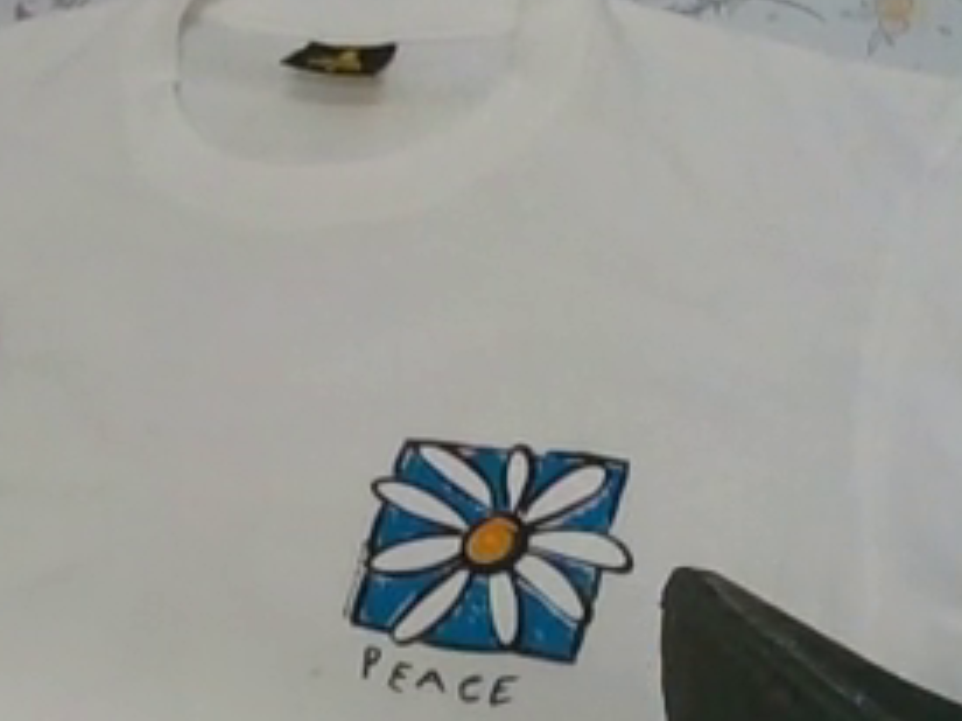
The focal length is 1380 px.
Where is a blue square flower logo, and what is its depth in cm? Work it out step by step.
Pixel: (487, 551)
Edges: (370, 534), (630, 564)
Span in pixels = √((630 − 370)² + (564 − 534)²) = 262 px
Real span ≈ 8.3 cm
Depth = focal length × real span / span in pixels = 1380 × 8.3 / 262 = 43.7 cm
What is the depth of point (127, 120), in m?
0.573
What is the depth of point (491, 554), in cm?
43.1
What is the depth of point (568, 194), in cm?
48.9
